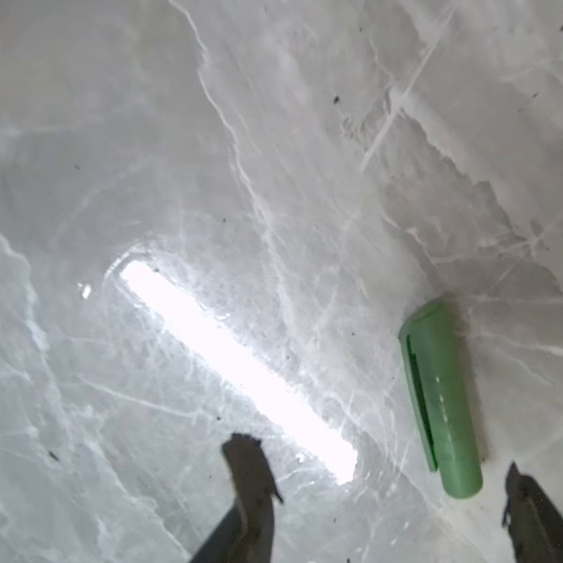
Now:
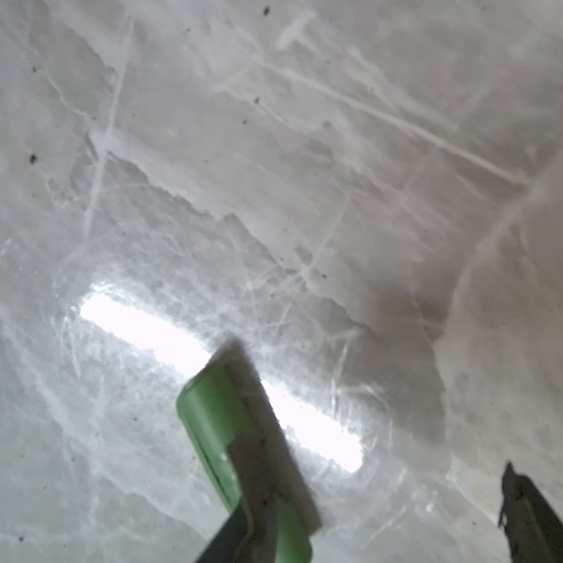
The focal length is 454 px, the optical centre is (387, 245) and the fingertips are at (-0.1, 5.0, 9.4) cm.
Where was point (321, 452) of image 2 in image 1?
[502, 395]
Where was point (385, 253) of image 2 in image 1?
out of view
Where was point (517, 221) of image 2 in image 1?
out of view
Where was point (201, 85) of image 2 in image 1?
[493, 73]
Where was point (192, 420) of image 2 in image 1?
[416, 347]
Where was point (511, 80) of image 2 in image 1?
out of view
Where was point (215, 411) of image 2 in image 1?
[439, 343]
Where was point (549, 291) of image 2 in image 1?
out of view
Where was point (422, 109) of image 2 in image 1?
out of view
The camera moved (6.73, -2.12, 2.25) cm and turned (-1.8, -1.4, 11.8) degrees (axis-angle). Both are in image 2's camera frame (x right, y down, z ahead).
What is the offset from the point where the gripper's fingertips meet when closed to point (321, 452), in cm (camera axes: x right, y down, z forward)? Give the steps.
Match in image 1: (502, 395)
Lens distortion: small
With the camera's turn undone = (502, 395) rotated by (1.8, 1.4, -11.8) degrees = (540, 353)
Shift in x = 540 - 321 = 219 px
Pixels from centre = 540 - 387 = 153 px
Depth = (focal length * move right - pixels from centre * move ahead) / shift = (454 * 6.73 - 153 * 2.25) / 219 = (3055.42 - 344.25) / 219 = 2711.17 / 219 = 12.4 cm
Right of the camera ~ -1.8 cm
Down from the camera ~ 5.3 cm
From the fingertips = (right, down, depth) - fingertips = (-1.8, 5.3, 12.4) - (-0.1, 5.0, 9.4) = (-1.7, 0.3, 3.0) cm
Is that point where the fingertips would close? no
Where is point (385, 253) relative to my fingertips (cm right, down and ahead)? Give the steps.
Match in image 1: out of view, so can't triangulate
Depth ~ 11.4 cm
Right of the camera = (x - centre x) * depth / focal length = (385 - 387) * 11.4 / 454 = -0.1 cm
Down from the camera = (y - centre y) * depth / focal length = (253 - 245) * 11.4 / 454 = 0.2 cm
From the fingertips = (right, down, depth) - fingertips = (-0.1, 0.2, 11.4) - (-0.1, 5.0, 9.4) = (0.0, -4.8, 2.0) cm
Is that point where the fingertips would close? no
